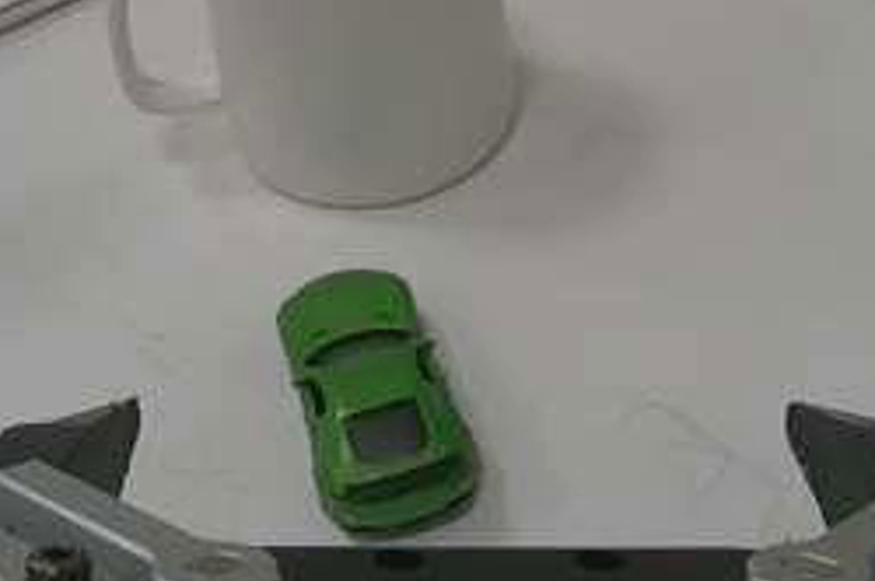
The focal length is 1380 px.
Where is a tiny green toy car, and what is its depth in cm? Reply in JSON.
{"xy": [397, 463], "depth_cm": 31.4}
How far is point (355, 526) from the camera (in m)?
0.32
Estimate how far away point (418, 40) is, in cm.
38.6
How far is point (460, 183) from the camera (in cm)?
42.1
